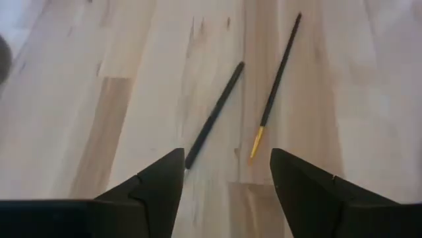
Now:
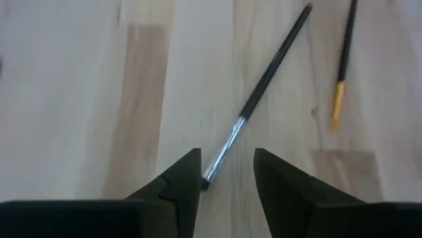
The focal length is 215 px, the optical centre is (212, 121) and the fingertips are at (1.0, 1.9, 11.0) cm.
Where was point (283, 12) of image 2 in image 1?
[225, 59]
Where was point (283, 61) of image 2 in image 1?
[219, 115]
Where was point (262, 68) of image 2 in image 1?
[200, 115]
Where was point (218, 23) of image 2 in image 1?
[171, 77]
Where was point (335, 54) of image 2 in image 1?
[262, 103]
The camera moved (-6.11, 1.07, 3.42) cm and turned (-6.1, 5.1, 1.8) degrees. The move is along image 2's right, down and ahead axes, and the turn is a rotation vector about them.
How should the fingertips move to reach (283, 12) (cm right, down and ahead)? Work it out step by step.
Match in image 1: (225, 59)
Lens distortion: small
Without the rotation = (225, 59) rotated by (6.1, -5.1, -1.8) degrees = (204, 33)
Disparity in x = 204 − 283 = -79 px
Pixels from centre = 204 − 212 = -8 px
Depth = (focal length × move right − pixels from centre × move ahead) / disparity = (215 × (-6.11) − (-8) × 3.42) / (-79) = (-1313.65 − (-27.36)) / (-79) = -1286.29 / (-79) = 16.3 cm
Right of the camera = (x − centre x) × depth / focal length = (283 − 212) × 16.3 / 215 = 5.4 cm
Down from the camera = (y − centre y) × depth / focal length = (12 − 121) × 16.3 / 215 = -8.3 cm
From the fingertips = (right, down, depth) − fingertips = (5.4, -8.3, 16.3) − (1.0, 1.9, 11.0) = (4.4, -10.2, 5.3) cm
Would the fingertips close on that exact spot? no
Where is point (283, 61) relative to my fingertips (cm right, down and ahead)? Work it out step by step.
Match in image 1: (219, 115)
Lens distortion: small
Without the rotation = (219, 115) rotated by (6.1, -5.1, -1.8) degrees = (199, 92)
Disparity in x = 199 − 283 = -84 px
Pixels from centre = 199 − 212 = -13 px
Depth = (focal length × move right − pixels from centre × move ahead) / disparity = (215 × (-6.11) − (-13) × 3.42) / (-84) = (-1313.65 − (-44.46)) / (-84) = -1269.19 / (-84) = 15.1 cm
Right of the camera = (x − centre x) × depth / focal length = (283 − 212) × 15.1 / 215 = 5.0 cm
Down from the camera = (y − centre y) × depth / focal length = (61 − 121) × 15.1 / 215 = -4.2 cm
From the fingertips = (right, down, depth) − fingertips = (5.0, -4.2, 15.1) − (1.0, 1.9, 11.0) = (4.0, -6.1, 4.1) cm
Would the fingertips close on that exact spot? no
